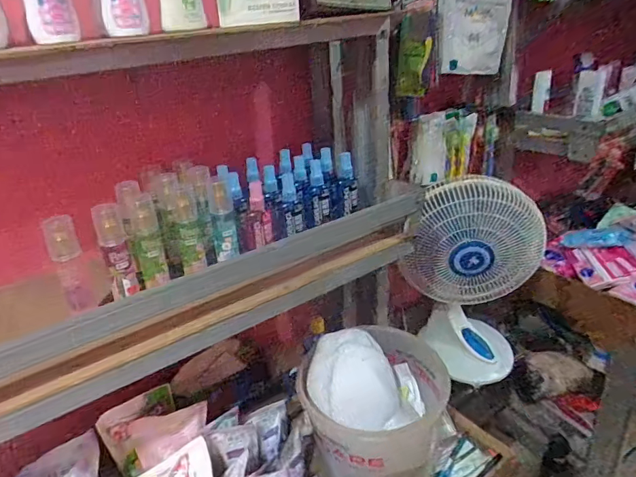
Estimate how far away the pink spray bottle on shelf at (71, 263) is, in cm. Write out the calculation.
Edge pixels: (54, 216), (83, 311)
Physical span ~ 12.7 cm
Span in pixels = sqrt((83 - 54)**2 + (311 - 216)**2) = 99 px
Focal length ~ 430 px
Distance = focal length * physical span / span in pixels = 430 * 12.7 / 99 = 55.2 cm
